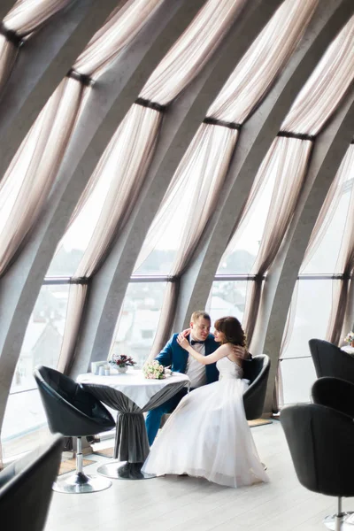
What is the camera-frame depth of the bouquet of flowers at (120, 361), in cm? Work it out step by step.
Edges: (109, 362), (133, 359)
Actual span across the line of sight ≈ 24.6 cm
Span in the image = √((133 − 109)² + (362 − 359)²) = 24 px
Focal length ≈ 690 px
Distance = focal length × actual span / span in the image = 690 × 24.6 / 24 = 707.2 cm
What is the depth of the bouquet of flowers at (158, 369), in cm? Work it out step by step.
Edges: (143, 370), (170, 370)
Actual span across the line of sight ≈ 26.3 cm
Span in the image = 170 − 143 = 27 px
Distance = focal length × actual span / span in the image = 690 × 26.3 / 27 = 672.1 cm
